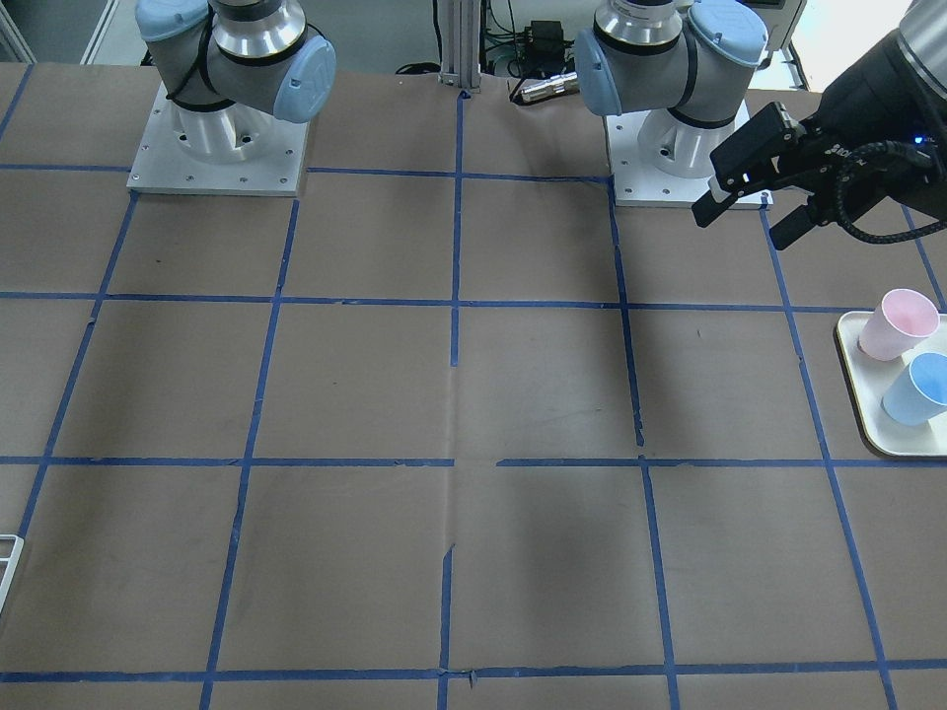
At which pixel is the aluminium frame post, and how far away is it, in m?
(459, 20), 1.093 m
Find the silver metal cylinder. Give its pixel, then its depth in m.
(562, 84), 1.177 m
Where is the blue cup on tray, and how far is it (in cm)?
(931, 384), 89.6 cm
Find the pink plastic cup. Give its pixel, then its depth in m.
(906, 317), 0.936 m
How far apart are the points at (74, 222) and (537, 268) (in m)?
0.68
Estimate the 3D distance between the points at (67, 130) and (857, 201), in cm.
115.0
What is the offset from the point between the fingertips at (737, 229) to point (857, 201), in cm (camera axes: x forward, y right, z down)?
-2.4, 8.7, -1.7
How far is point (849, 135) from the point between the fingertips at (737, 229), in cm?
12.5
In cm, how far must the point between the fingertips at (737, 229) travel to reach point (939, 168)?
17.9
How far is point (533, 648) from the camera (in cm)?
75.0
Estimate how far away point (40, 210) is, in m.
1.02
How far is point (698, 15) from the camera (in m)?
0.92
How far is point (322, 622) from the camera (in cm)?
75.1
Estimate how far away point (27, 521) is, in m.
0.79
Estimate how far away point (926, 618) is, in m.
0.79
